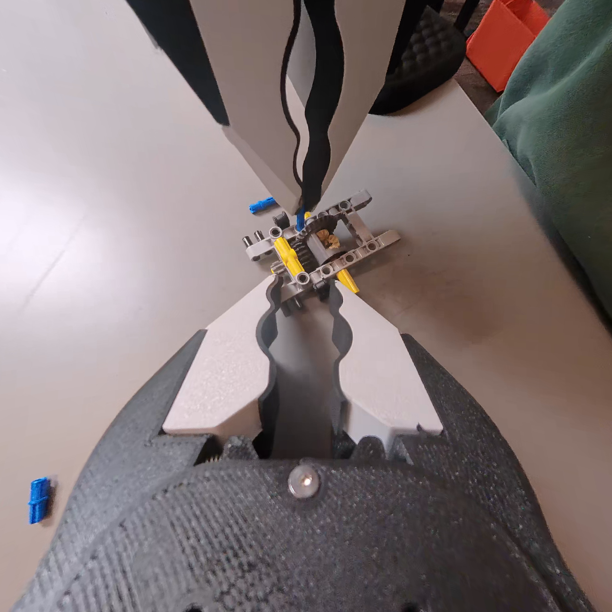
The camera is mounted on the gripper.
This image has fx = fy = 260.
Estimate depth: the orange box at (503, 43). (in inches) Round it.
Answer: Looks like 60in.
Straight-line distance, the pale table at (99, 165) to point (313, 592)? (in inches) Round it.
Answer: It's about 9in.
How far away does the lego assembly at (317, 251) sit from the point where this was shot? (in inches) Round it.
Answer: Roughly 6in.
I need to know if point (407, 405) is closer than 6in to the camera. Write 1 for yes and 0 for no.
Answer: 1
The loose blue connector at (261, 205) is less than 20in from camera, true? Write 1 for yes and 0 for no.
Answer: 1
